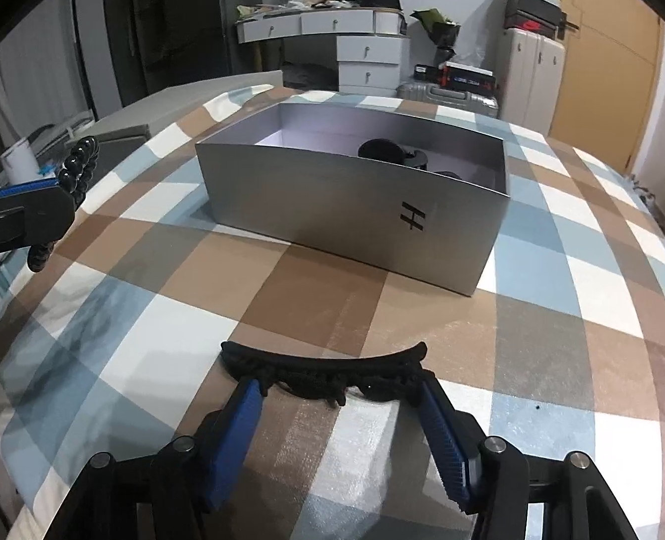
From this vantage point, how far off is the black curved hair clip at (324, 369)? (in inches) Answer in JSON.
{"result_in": 4.6}
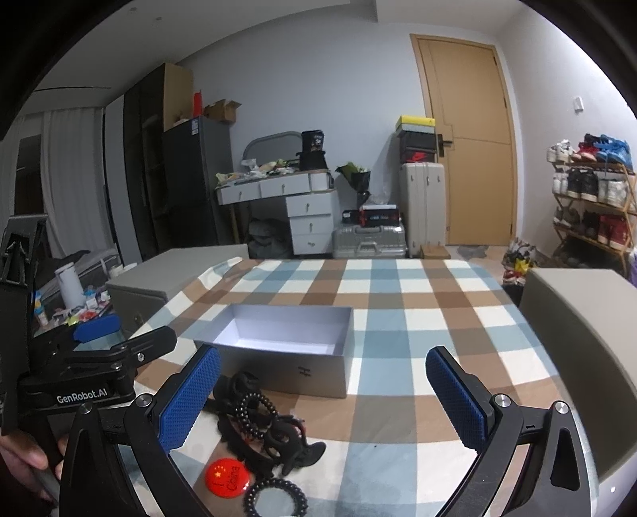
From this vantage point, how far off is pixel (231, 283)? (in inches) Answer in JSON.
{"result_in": 22.8}
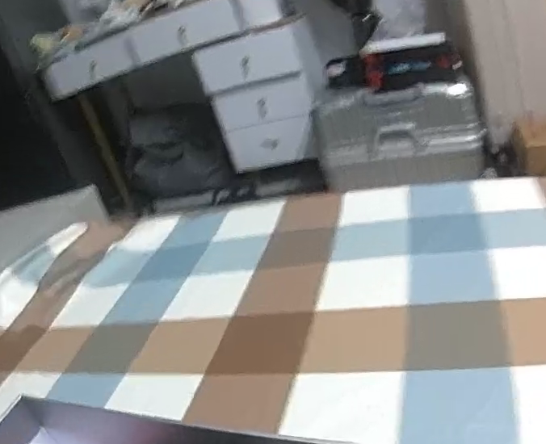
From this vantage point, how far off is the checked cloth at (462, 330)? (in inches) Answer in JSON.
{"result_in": 11.1}
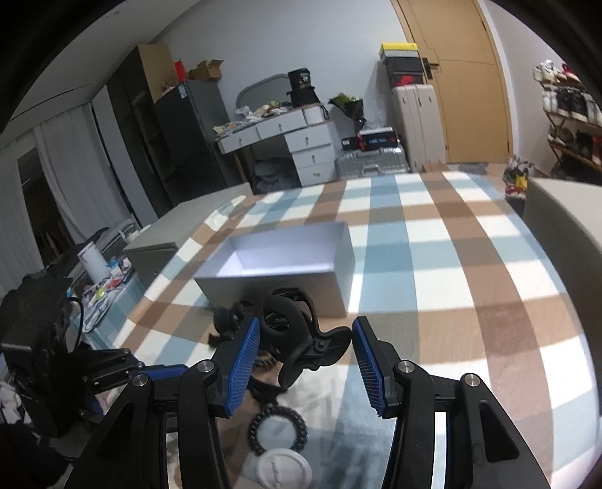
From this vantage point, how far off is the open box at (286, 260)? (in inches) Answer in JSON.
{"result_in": 13.1}
